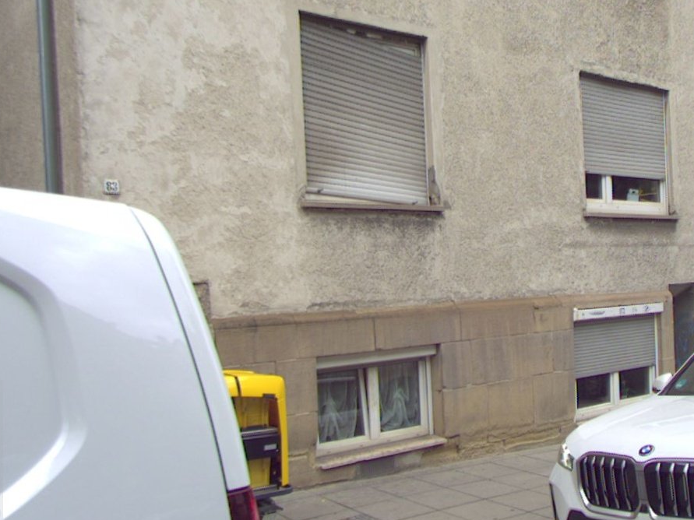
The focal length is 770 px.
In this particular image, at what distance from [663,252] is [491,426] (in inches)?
148

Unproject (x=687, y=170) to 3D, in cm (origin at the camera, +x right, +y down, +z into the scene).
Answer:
(475, -120, 1029)

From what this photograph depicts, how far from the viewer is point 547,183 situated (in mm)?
8730

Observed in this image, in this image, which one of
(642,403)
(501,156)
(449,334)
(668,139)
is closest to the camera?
(642,403)

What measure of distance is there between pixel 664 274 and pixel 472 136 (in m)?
3.65

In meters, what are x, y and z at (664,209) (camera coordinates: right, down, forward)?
(4.35, -0.67, 10.13)

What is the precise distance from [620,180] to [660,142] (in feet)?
4.50

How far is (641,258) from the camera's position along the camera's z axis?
379 inches

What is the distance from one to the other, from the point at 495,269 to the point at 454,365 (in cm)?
119

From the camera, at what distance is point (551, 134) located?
8.81 metres

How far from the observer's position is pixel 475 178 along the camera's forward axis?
814 cm

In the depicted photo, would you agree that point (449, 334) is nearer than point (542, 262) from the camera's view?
Yes

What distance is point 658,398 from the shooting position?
4.67 meters

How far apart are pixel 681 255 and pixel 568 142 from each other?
261 centimetres

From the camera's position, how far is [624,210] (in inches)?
370

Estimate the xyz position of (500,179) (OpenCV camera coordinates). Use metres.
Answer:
(1.72, -0.85, 8.36)

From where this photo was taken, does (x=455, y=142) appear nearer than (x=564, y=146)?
Yes

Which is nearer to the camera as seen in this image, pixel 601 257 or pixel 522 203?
pixel 522 203

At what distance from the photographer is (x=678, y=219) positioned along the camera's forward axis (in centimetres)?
1009

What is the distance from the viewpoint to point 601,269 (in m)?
9.21

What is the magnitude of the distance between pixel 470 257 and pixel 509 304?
0.68m

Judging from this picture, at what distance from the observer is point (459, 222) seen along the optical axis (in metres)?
8.02

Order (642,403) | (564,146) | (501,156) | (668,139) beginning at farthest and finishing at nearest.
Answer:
1. (668,139)
2. (564,146)
3. (501,156)
4. (642,403)
